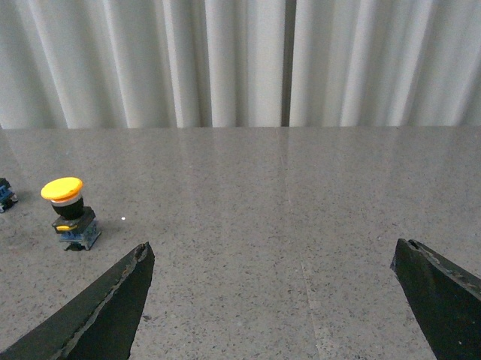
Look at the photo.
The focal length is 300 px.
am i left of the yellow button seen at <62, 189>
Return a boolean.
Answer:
False
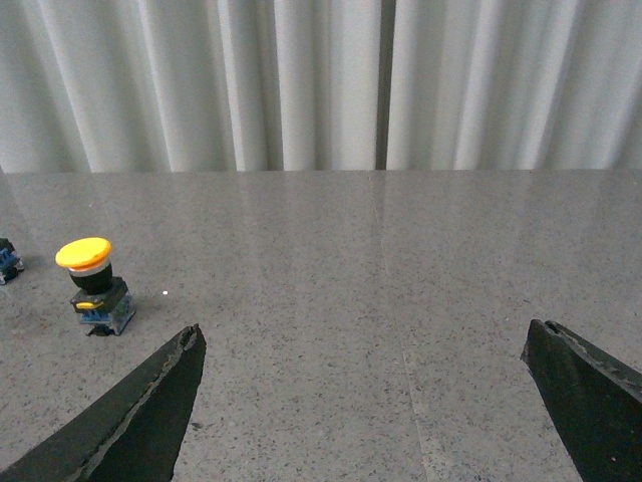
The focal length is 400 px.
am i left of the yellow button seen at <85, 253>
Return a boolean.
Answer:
False
